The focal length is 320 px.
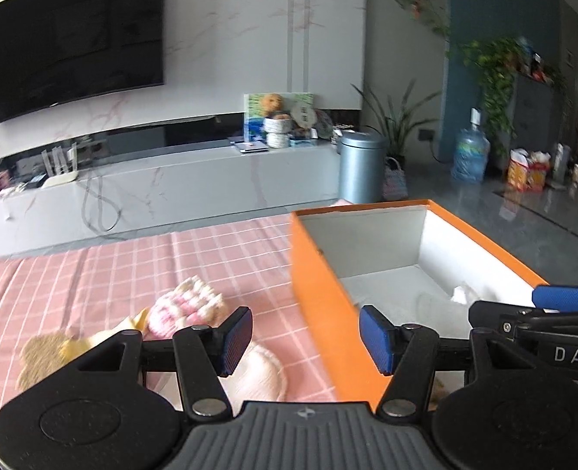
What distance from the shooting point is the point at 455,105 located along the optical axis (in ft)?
7.098

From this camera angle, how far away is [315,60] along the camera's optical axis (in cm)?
169.6

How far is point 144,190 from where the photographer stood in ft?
4.759

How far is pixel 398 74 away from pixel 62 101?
205.4 cm

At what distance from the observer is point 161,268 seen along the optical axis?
492mm

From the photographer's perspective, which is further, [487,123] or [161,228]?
[487,123]

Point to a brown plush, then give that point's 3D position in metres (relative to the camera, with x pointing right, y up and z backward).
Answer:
(44, 353), at (-0.276, -0.131, -0.266)

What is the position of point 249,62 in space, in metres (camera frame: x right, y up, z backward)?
(-0.224, 0.942, -1.588)

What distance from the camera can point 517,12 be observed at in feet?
6.235

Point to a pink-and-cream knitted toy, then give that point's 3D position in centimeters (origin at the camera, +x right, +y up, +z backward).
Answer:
(186,307), at (-12.1, -8.4, -36.2)

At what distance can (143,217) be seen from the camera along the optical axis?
1502 mm

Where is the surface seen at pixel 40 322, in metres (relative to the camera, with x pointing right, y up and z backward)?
(-0.364, -0.126, -0.356)

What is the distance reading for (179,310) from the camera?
354mm

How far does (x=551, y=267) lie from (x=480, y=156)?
1.225 meters

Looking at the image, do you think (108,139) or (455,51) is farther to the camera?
(455,51)

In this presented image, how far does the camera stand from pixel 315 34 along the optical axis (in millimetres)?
1624

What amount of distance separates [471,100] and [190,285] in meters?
2.656

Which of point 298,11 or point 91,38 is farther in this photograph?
point 298,11

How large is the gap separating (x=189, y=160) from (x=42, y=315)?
4.091 ft

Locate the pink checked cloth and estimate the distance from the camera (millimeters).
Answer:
(109, 276), 467 millimeters

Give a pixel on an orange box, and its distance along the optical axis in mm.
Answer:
[321, 294], 311 mm
